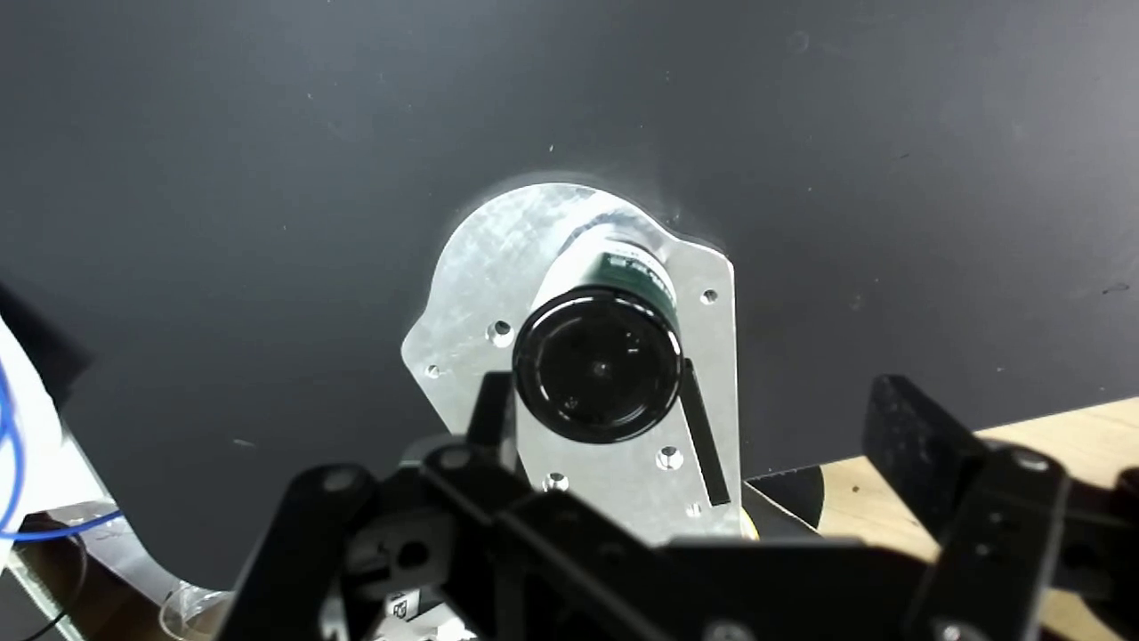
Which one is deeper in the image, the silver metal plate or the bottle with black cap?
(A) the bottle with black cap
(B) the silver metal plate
(B)
